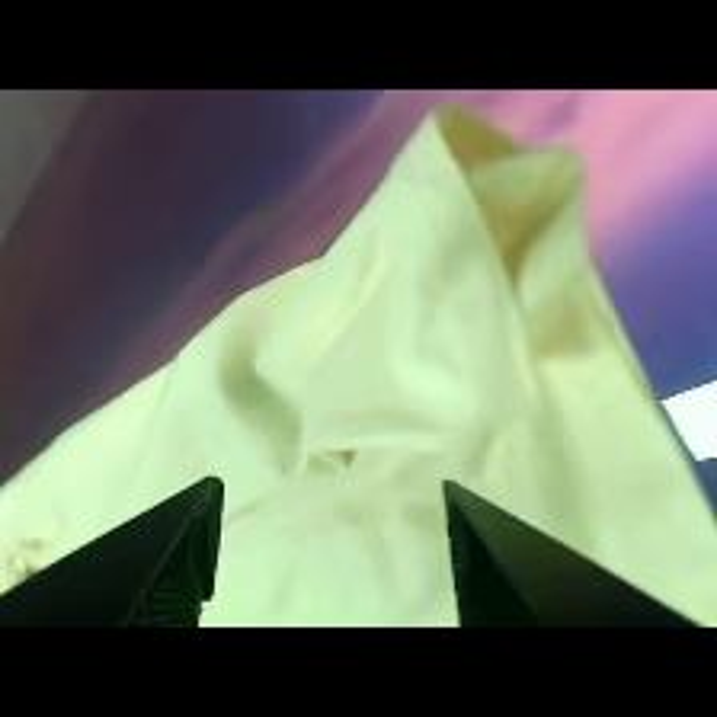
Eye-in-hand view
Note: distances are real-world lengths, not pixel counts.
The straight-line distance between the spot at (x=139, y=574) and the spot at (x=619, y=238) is 6.4 inches.
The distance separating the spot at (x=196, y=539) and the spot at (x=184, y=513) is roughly 0.3 inches.
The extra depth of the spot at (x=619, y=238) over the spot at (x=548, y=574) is 3.6 inches.
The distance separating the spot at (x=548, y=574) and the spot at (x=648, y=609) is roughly 0.6 inches.
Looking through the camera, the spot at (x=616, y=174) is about 7.9 inches away.
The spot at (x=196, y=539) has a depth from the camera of 5.7 inches.
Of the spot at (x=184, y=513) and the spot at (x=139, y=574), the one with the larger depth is the spot at (x=184, y=513).
